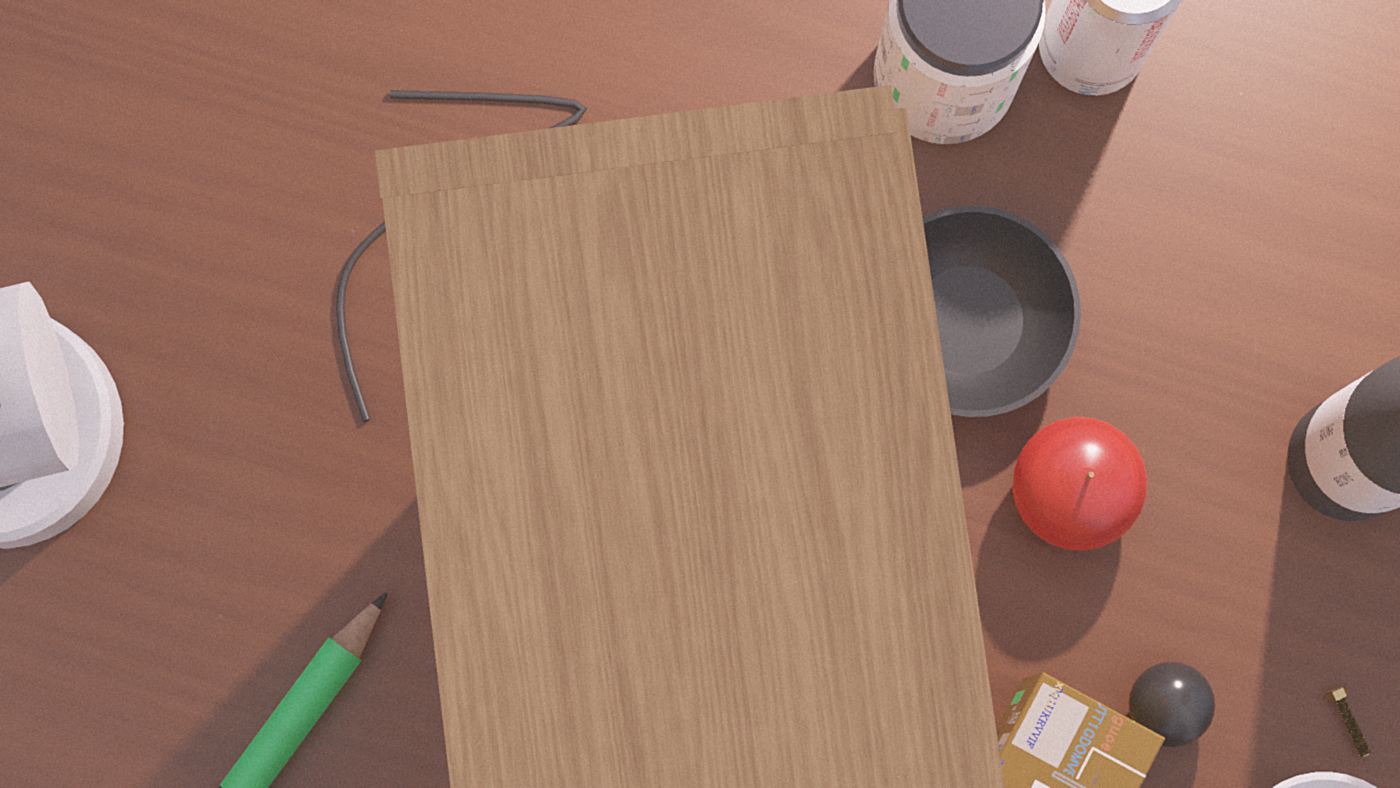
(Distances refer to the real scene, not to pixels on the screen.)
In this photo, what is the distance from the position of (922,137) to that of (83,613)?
0.463m

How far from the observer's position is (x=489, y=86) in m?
1.333

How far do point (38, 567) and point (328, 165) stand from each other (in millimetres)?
238

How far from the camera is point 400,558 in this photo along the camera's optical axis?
1.300 meters

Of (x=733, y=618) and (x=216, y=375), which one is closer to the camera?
(x=733, y=618)

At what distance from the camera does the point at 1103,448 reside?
125.3 centimetres

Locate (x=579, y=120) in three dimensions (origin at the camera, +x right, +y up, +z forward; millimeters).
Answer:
(-59, 134, 1331)

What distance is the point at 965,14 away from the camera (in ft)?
3.932

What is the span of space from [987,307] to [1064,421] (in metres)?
0.077

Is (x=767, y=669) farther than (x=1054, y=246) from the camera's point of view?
No

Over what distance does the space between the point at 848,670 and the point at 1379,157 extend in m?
0.660

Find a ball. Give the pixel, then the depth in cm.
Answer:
(1173, 702), 125.1 cm

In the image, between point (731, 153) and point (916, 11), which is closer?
point (731, 153)

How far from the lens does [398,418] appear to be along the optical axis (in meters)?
1.310

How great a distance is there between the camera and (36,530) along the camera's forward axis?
4.168 feet

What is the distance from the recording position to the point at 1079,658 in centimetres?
129.3

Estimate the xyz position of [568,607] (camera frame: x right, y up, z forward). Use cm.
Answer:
(-3.7, -6.0, 77.0)

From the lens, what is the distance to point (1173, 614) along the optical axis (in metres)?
1.296
